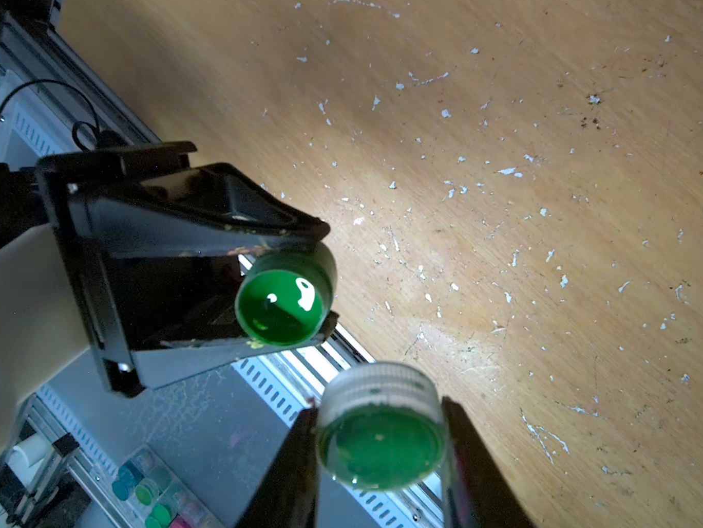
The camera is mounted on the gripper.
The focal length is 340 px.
Planning a pinch grasp on the lid: how wide is it? No need to be exact. Answer: It measures about 3 cm.
